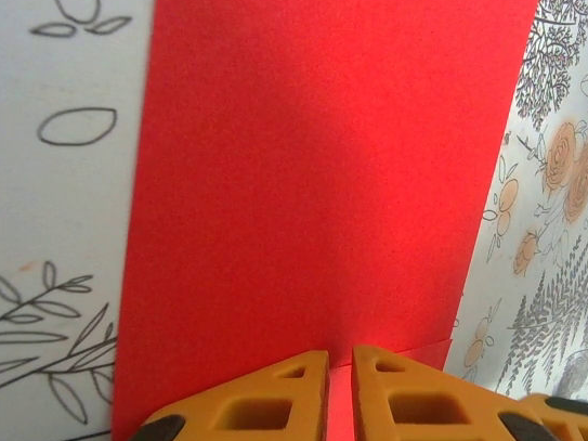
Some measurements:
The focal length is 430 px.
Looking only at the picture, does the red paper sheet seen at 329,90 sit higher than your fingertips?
yes
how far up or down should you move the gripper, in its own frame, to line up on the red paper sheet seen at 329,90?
up 5.8 centimeters
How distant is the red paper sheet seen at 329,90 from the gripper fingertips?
roughly 5.9 centimeters
